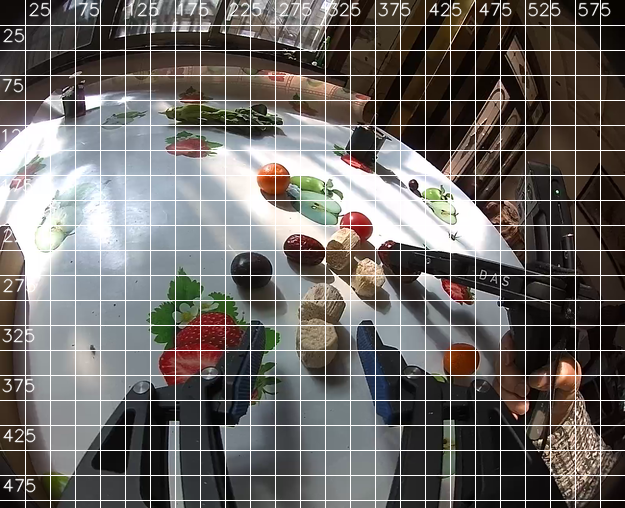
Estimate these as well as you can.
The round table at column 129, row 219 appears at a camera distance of 15.5 cm.
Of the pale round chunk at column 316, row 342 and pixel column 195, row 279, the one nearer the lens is the pale round chunk at column 316, row 342.
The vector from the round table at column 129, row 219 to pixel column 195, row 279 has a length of 8.7 cm.
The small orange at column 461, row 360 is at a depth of 15.6 cm.
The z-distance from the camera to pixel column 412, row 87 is 100.1 cm.
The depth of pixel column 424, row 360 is 17.1 cm.
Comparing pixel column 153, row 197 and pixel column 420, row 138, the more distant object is pixel column 420, row 138.
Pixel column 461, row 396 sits 6.4 cm from the camera.
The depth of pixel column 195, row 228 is 17.6 cm.
